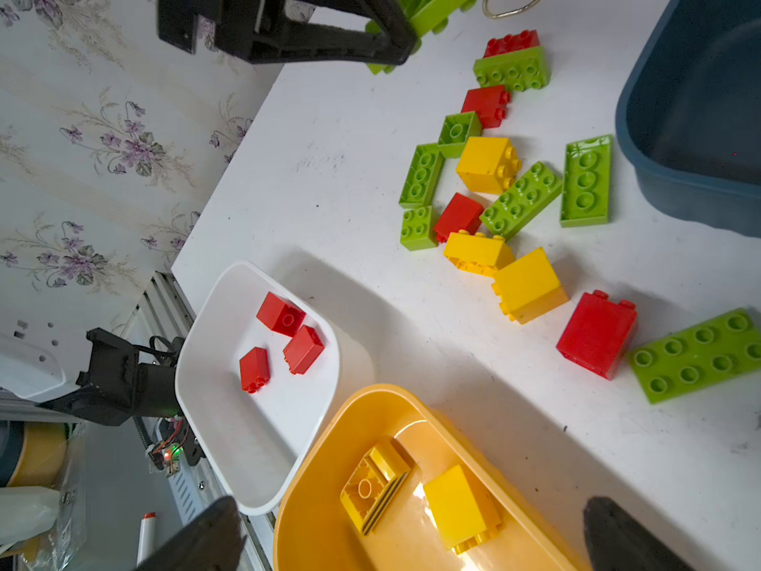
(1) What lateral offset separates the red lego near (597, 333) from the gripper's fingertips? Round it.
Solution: right: 12 centimetres
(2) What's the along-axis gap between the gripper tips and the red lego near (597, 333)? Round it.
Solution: 12 centimetres
